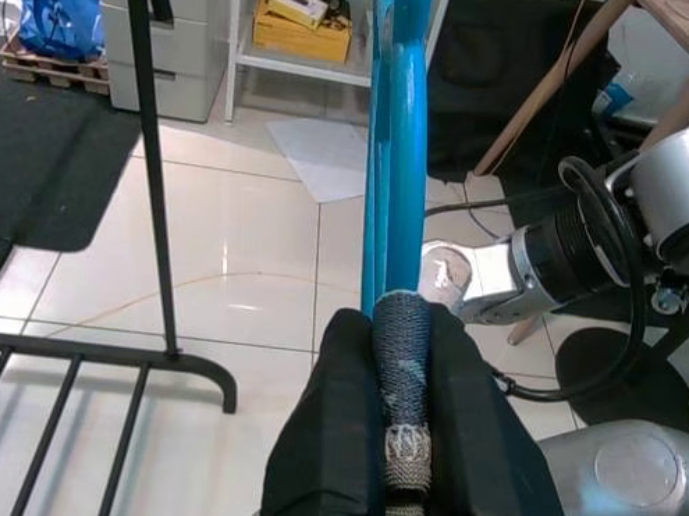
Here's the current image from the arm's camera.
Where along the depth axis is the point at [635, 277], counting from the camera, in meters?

0.313

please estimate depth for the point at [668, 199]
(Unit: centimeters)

29.0

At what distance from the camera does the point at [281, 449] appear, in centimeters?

7.1

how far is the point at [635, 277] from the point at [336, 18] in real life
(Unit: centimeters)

134.0

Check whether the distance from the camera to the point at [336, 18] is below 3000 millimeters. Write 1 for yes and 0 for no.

1

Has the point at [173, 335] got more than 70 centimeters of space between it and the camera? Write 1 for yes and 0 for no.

1

